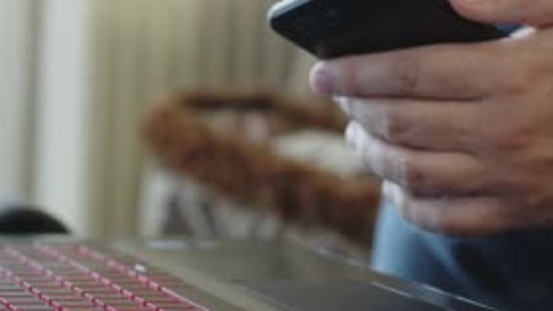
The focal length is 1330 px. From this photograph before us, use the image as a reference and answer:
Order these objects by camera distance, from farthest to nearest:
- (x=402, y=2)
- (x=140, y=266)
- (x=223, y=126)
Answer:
(x=223, y=126), (x=140, y=266), (x=402, y=2)

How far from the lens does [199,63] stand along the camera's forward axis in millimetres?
2360

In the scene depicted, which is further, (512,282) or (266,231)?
(266,231)

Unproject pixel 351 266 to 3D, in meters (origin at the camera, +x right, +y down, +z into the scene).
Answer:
(0.03, 0.05, 0.61)

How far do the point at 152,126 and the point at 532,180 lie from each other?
120cm

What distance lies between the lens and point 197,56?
2.36 meters

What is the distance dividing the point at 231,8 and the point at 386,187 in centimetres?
176

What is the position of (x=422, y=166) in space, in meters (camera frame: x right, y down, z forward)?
(0.06, 0.00, 0.56)

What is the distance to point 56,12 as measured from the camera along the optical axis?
222 centimetres

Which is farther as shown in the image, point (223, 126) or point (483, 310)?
point (223, 126)

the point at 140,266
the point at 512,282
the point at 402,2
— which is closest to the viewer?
the point at 402,2

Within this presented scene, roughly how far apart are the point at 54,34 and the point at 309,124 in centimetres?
48

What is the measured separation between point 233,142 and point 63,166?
723 mm

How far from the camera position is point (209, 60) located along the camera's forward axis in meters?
2.37

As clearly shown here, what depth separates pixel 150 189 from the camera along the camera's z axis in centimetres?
188

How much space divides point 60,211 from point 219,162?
0.74 m

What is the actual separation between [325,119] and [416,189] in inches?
58.8

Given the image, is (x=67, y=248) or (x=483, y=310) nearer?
(x=483, y=310)

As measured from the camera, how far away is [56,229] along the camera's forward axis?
2.38 feet

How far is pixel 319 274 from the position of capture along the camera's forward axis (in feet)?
1.89

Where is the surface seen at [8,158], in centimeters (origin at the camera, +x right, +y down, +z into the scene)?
(-44, 0, 218)

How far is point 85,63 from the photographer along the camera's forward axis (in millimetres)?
2212

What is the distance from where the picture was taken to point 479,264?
0.69 meters
